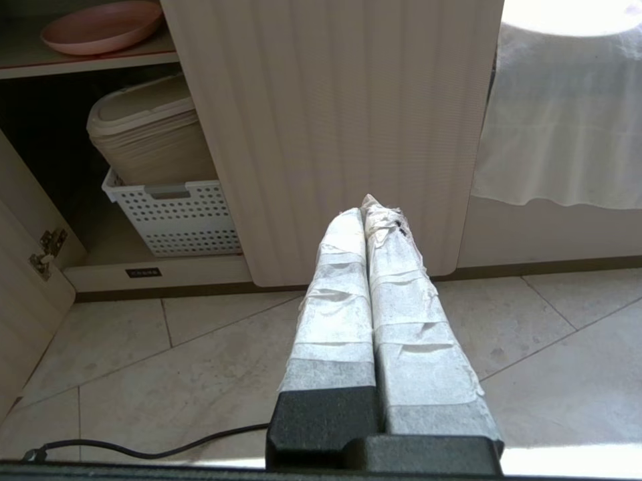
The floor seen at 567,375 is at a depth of 28.4 in.
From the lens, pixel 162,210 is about 32.8 in away.
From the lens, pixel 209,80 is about 22.5 in away.
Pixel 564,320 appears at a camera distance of 31.2 in.
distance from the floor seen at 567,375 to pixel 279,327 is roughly 20.9 in
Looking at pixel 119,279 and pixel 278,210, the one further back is pixel 119,279.
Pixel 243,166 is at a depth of 26.4 in.
